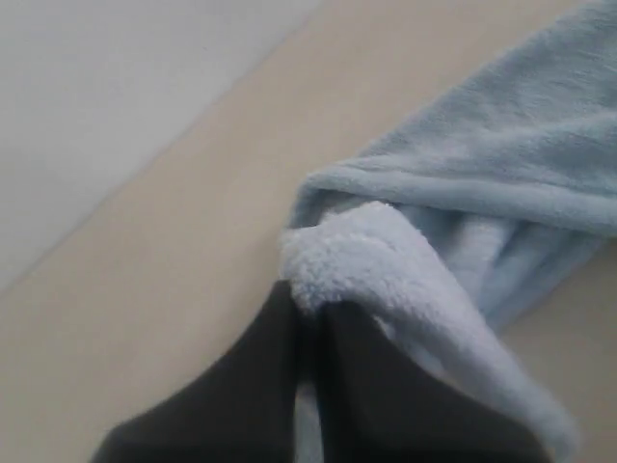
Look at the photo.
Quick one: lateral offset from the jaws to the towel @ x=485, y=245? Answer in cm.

10.3 centimeters right, more or less.

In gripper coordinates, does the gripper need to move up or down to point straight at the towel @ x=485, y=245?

Move the gripper down.

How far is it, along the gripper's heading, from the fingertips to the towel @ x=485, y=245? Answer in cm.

15.3 centimeters from the fingertips.

